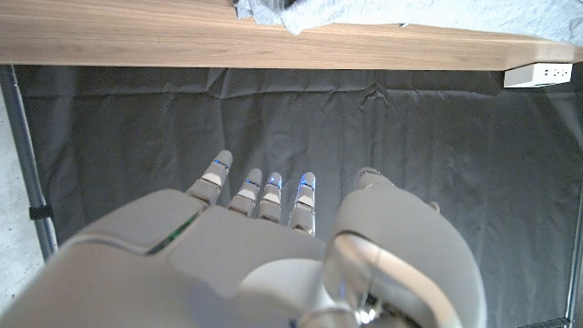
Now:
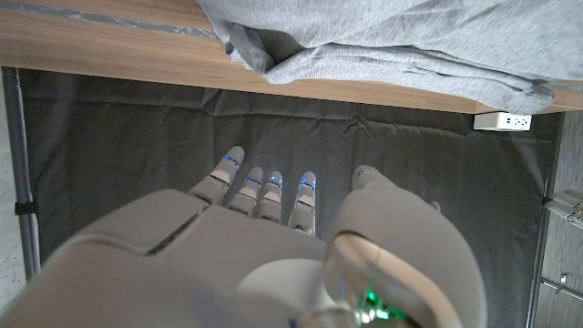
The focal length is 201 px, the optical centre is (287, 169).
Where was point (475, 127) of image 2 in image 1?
[506, 85]
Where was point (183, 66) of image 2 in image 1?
[184, 39]
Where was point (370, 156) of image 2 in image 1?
[391, 128]
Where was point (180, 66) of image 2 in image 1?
[181, 38]
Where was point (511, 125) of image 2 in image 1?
[549, 77]
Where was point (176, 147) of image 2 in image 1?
[184, 135]
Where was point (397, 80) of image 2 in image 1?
[437, 18]
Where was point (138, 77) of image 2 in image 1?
[138, 62]
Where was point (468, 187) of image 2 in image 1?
[500, 152]
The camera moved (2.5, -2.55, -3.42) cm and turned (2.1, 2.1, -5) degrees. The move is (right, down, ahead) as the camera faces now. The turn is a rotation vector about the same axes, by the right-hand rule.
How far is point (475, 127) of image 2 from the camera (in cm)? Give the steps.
In image 1: (506, 85)
Lens distortion: small, but non-square pixels can throw off triangulation
Depth by eye ≈ 67.7 cm
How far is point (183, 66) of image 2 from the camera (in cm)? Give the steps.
In image 1: (184, 39)
Lens distortion: small, but non-square pixels can throw off triangulation
Depth by eye ≈ 35.5 cm
